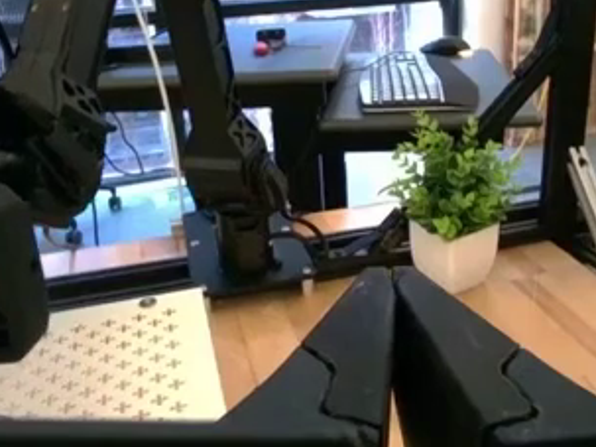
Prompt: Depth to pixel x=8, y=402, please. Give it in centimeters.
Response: About 30.1 centimeters from the camera.

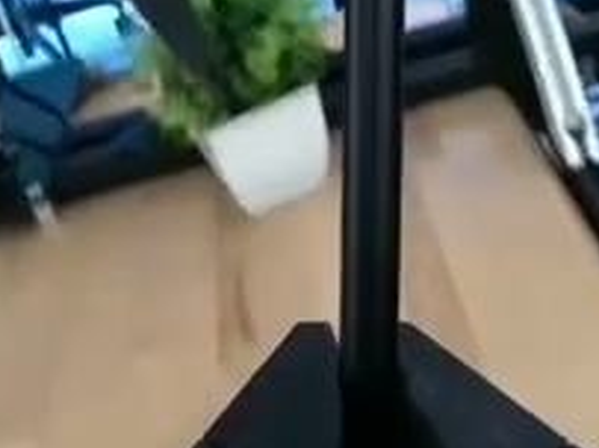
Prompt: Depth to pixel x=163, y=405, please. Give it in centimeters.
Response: About 46.0 centimeters from the camera.

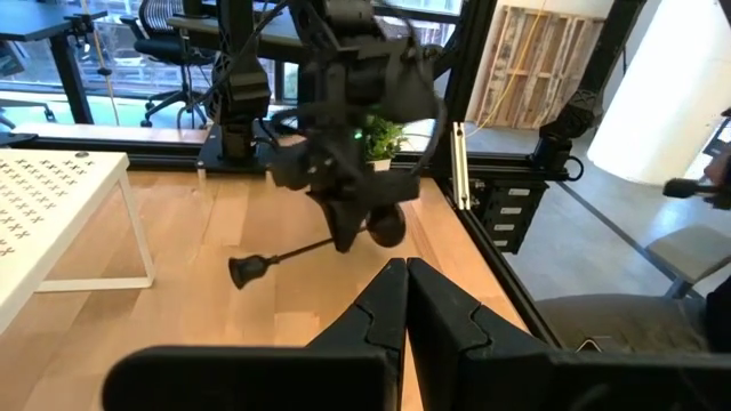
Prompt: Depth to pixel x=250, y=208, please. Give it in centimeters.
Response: About 55.5 centimeters from the camera.

